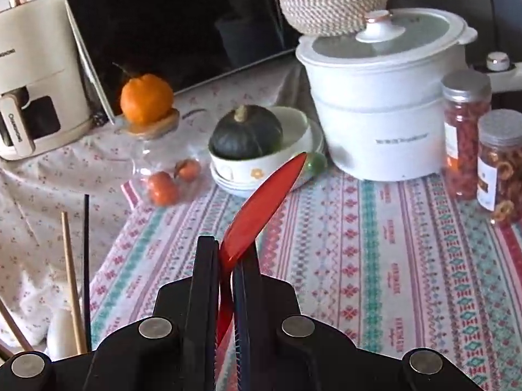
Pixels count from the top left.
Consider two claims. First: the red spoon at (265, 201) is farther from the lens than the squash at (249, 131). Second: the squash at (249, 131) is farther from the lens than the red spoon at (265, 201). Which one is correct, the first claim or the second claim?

The second claim

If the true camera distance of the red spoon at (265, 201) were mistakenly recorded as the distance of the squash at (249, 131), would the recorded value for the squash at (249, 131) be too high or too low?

Too low

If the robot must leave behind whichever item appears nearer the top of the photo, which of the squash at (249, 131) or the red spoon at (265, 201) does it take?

The red spoon

